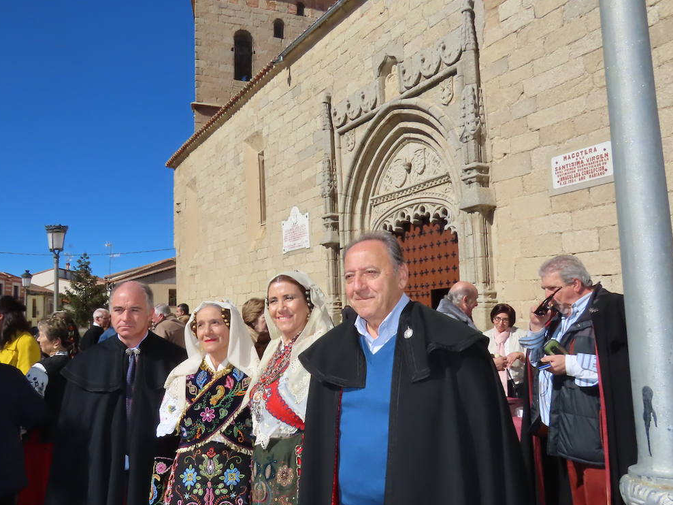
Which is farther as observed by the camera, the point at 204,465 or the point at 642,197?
the point at 204,465

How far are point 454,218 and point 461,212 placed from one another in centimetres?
31

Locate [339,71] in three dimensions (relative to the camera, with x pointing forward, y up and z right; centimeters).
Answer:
(982, 324, 5)

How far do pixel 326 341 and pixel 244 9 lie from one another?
2096 cm

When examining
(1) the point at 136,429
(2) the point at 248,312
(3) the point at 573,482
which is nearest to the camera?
(1) the point at 136,429

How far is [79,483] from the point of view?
8.54 ft

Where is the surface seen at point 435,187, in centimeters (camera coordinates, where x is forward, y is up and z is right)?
(809, 95, 143)

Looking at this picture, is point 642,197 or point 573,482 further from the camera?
point 573,482

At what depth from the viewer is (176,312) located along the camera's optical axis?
912 centimetres

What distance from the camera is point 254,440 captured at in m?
2.28

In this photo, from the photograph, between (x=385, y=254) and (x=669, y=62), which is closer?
(x=385, y=254)

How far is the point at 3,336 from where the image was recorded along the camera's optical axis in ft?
12.5

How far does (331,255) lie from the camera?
9.73 metres

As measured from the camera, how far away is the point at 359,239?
2.07m

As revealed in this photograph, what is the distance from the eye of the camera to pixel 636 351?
5.73ft

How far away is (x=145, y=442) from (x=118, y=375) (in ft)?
1.19

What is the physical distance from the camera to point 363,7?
30.5ft

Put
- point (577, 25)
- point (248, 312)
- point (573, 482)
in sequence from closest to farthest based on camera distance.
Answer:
point (573, 482), point (248, 312), point (577, 25)

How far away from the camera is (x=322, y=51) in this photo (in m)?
10.3

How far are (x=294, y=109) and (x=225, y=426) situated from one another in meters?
9.39

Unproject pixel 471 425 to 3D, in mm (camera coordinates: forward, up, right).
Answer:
(1669, -527, 407)

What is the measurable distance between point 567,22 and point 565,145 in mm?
1351

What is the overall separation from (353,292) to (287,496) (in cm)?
86
